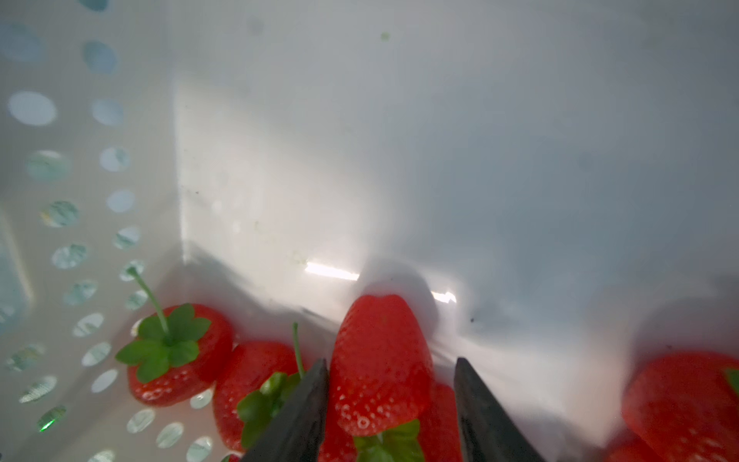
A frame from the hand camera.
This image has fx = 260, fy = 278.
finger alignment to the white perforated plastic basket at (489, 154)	right by 1.3 inches, then up by 2.8 inches
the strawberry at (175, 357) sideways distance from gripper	left by 3.3 inches
